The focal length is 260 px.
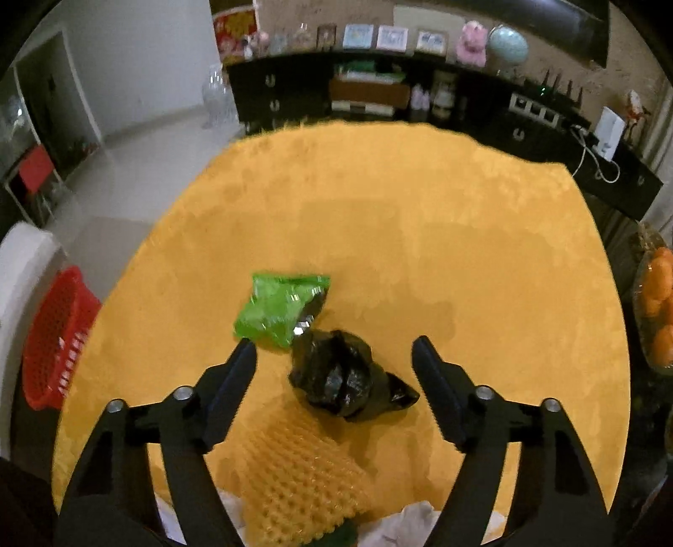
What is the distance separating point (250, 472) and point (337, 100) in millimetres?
1279

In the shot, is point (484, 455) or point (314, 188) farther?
point (314, 188)

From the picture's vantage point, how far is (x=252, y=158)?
313mm

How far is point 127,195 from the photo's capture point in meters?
1.05

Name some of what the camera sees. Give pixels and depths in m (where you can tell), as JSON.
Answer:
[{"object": "yellow tablecloth", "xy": [421, 232], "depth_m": 0.225}, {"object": "red basket", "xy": [55, 337]}, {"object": "green wrapper", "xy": [280, 309], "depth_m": 0.168}, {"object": "yellow foam fruit net", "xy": [307, 484]}]

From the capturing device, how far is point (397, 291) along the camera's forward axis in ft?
0.63

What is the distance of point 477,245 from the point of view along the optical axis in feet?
0.70

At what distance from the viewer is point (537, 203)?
25.0 cm

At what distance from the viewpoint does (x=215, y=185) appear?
28.6 cm

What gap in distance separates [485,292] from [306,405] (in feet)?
0.53

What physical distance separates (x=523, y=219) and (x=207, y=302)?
13.15 inches

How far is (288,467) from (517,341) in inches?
7.10

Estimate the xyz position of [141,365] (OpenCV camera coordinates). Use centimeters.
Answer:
(-16.0, 7.4, 16.2)

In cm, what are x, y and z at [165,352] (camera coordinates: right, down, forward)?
(-13.5, 6.1, 17.0)

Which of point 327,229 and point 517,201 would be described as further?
point 517,201

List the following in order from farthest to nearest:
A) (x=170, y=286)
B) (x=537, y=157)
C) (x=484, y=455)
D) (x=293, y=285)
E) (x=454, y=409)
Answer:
(x=537, y=157) > (x=170, y=286) > (x=293, y=285) > (x=454, y=409) > (x=484, y=455)

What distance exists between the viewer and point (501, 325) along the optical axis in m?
0.17

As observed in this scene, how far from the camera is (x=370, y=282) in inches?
7.82
